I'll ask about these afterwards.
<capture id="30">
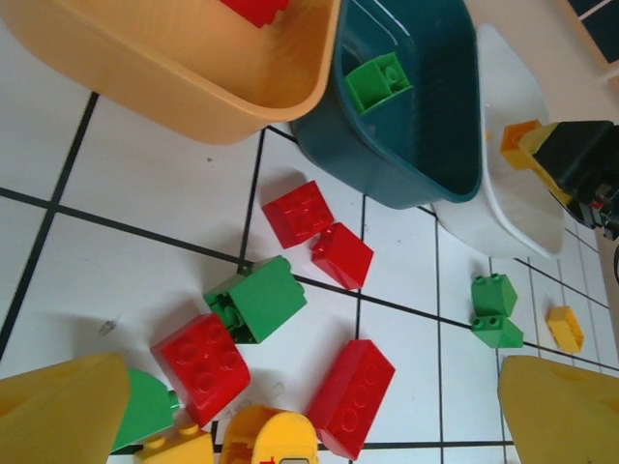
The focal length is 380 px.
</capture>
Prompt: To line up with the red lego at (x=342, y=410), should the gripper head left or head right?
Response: right

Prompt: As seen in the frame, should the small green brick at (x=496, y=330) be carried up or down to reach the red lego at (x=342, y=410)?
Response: down

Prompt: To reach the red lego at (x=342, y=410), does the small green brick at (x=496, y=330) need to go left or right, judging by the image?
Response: left

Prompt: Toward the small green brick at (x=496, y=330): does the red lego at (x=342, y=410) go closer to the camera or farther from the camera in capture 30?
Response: farther

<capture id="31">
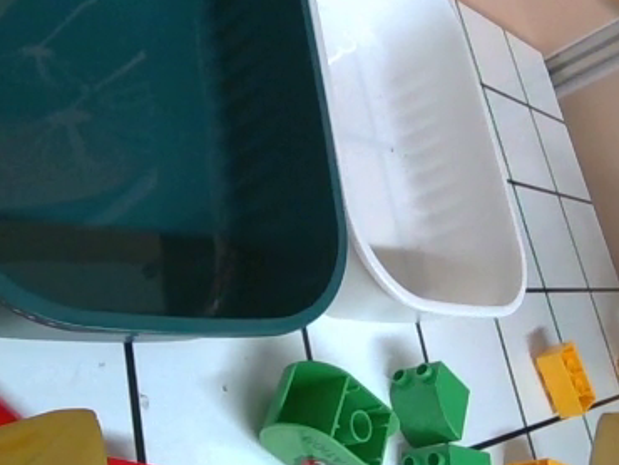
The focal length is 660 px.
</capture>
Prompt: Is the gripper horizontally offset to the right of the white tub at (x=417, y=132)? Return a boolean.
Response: false

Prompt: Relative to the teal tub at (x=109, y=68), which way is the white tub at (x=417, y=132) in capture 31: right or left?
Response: right

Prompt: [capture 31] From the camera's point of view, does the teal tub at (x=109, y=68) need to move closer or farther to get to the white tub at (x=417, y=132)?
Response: farther

